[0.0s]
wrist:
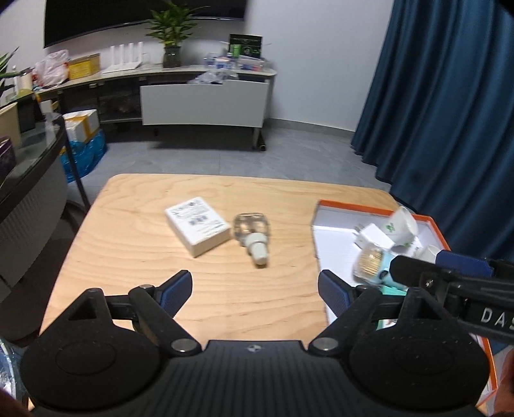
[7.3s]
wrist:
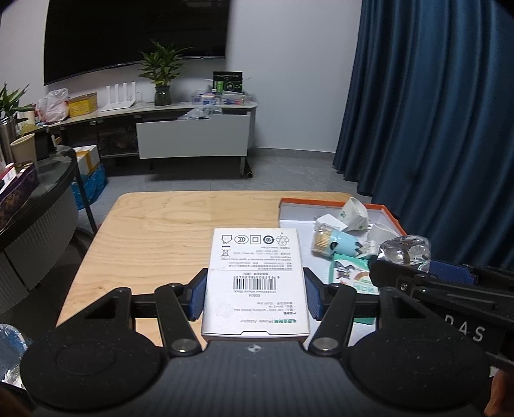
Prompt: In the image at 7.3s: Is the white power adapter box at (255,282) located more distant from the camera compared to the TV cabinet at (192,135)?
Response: no

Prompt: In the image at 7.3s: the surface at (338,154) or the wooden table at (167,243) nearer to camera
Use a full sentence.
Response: Depth-wise, of the surface at (338,154) and the wooden table at (167,243), the nearer is the wooden table at (167,243).

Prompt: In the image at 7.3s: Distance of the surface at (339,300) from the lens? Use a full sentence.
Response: Measured from the camera, the surface at (339,300) is 89 millimeters away.

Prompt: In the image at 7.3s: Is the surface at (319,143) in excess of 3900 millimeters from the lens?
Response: no

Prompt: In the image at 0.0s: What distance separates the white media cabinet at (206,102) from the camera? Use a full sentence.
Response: The distance between the camera and the white media cabinet at (206,102) comes out to 994 millimeters.

